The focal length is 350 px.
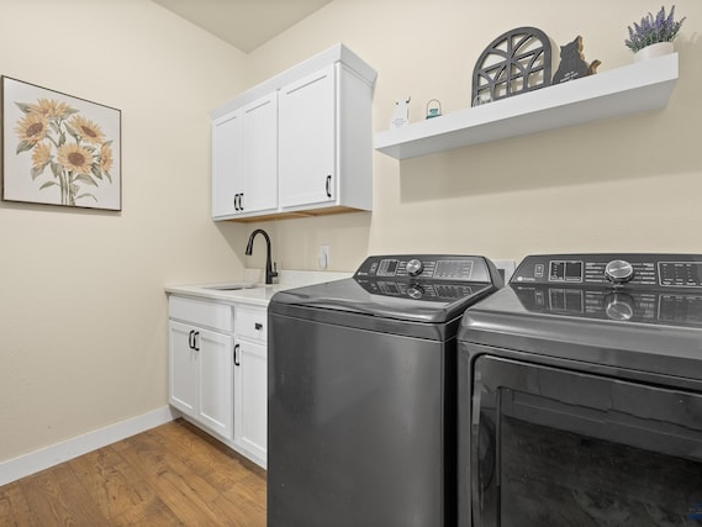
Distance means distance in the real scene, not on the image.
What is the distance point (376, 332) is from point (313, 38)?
2.21 m

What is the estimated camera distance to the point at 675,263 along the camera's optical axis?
1.07 meters

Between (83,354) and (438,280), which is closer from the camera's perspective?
(438,280)

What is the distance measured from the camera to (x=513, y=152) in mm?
1593

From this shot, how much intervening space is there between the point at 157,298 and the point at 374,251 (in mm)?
1476

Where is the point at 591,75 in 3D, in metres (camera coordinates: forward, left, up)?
(1.21, -0.82, 0.64)

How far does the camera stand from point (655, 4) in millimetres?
1303

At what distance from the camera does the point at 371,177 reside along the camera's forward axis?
205 centimetres

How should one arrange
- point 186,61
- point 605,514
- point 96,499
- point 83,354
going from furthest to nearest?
point 186,61 > point 83,354 > point 96,499 > point 605,514

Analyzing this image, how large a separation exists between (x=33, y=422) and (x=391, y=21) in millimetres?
2906

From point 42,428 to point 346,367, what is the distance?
191 cm

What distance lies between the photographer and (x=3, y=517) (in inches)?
57.9

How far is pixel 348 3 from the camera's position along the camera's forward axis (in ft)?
7.07

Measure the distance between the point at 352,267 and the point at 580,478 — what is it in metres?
1.56

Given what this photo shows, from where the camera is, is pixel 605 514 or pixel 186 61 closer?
pixel 605 514

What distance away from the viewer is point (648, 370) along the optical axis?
648mm

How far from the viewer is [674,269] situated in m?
1.06

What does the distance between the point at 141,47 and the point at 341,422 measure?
2574 millimetres

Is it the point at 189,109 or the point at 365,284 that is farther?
the point at 189,109

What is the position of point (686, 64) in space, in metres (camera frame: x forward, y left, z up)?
(1.25, -1.17, 0.70)

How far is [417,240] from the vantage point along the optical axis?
1877mm

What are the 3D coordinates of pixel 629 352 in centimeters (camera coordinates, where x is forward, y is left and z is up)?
(66, -52, -17)

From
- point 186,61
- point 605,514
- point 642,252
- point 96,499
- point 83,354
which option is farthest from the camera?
point 186,61
